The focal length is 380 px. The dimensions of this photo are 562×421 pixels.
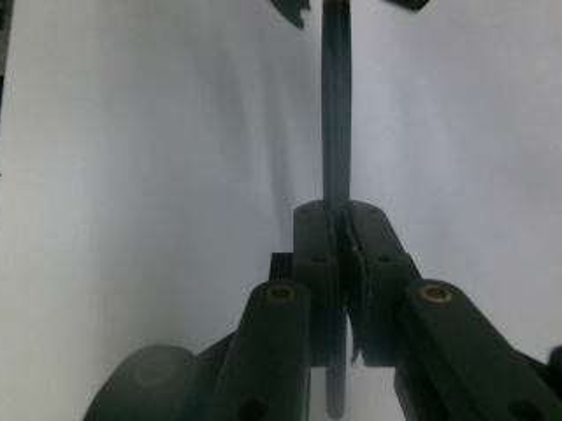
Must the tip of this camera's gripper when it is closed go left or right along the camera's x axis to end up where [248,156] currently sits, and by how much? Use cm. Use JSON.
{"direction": "left", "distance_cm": 3.0}

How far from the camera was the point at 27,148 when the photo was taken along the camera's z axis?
0.18m

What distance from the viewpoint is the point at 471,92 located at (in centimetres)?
17.2

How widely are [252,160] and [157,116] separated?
5.1 cm

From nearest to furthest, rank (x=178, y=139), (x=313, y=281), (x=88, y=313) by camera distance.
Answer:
(x=313, y=281) < (x=88, y=313) < (x=178, y=139)

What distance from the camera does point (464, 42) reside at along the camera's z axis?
0.592ft

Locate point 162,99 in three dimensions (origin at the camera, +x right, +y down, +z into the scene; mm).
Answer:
(-56, -53, 184)

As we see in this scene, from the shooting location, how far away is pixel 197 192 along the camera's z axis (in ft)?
0.55

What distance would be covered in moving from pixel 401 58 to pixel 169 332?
0.16 metres

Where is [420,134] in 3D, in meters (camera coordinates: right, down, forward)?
(0.063, -0.034, 0.168)

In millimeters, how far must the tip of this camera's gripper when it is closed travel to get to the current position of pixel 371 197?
56

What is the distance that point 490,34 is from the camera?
18.1 centimetres

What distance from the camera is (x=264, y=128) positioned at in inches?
6.88

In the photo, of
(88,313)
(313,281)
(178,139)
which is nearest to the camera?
(313,281)

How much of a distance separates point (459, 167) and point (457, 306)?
0.377 feet

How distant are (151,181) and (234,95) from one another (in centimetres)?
5.5

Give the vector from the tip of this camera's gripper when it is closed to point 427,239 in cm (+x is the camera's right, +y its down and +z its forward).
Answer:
(4.5, 0.6, 4.1)

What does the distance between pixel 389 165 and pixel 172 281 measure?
103 mm

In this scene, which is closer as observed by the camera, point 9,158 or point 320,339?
point 320,339

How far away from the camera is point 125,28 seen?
198 millimetres

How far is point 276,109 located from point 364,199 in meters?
0.06

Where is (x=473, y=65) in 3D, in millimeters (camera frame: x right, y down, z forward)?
(92, -69, 176)

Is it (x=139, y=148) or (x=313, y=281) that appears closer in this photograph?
(x=313, y=281)

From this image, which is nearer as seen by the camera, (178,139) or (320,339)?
(320,339)

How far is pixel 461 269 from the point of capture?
148 millimetres

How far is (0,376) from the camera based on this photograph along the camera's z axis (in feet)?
0.50

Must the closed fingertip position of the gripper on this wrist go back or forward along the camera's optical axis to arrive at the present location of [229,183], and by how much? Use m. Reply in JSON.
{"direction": "forward", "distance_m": 0.056}
